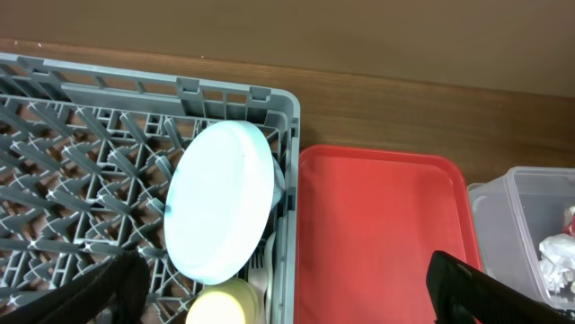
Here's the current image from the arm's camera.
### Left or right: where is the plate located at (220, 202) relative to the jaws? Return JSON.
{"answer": "left"}

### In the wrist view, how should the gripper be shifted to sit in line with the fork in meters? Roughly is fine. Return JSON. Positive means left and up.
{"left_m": 0.03, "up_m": -0.22}

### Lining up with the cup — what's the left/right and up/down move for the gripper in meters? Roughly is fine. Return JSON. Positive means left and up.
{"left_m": 0.06, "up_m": -0.18}

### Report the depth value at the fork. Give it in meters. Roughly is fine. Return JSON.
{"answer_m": 0.37}

